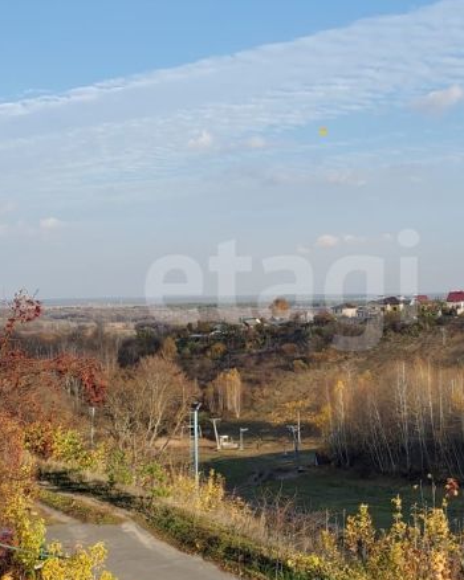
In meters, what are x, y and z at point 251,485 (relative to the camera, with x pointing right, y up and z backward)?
(0.84, -8.27, -41.31)

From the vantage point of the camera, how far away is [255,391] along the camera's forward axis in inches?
2569

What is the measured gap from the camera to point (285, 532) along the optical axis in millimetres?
14340

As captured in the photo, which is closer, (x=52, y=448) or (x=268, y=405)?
(x=52, y=448)

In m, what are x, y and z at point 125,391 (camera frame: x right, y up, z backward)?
(-2.69, -2.57, -24.79)

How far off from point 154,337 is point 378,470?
3985cm

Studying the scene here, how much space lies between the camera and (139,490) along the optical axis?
16.9 meters

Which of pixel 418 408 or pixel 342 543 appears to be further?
pixel 418 408

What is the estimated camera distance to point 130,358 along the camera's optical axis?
66661mm

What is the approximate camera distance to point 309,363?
71100mm

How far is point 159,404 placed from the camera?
78.8 ft

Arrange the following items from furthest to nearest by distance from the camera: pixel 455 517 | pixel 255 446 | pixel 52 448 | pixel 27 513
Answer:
pixel 255 446 → pixel 455 517 → pixel 52 448 → pixel 27 513

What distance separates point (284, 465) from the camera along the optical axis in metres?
47.1

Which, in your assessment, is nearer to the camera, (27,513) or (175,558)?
(27,513)

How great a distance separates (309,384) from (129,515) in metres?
50.1

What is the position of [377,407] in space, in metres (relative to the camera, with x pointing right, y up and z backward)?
(6.57, -5.29, -43.49)

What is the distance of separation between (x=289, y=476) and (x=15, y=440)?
3399 cm

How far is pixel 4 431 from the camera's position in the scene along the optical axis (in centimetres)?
1112

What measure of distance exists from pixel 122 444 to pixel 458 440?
24.2m

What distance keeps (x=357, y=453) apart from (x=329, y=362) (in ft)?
81.0

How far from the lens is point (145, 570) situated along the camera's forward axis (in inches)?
463

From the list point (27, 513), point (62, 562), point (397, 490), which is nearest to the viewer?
point (62, 562)

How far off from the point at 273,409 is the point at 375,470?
61.3 ft
